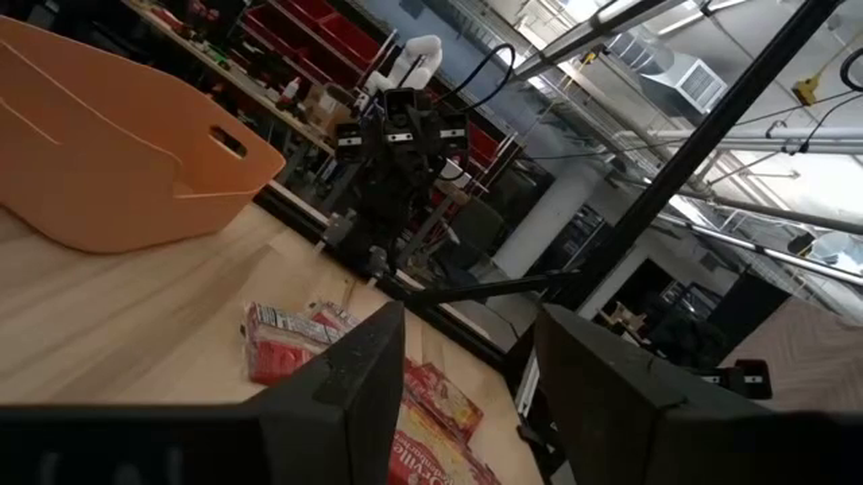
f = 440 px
Operator: How far are the pincers' tips from the tub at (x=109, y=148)? Tell me briefly.
Robot: About 36.3 centimetres straight-line.
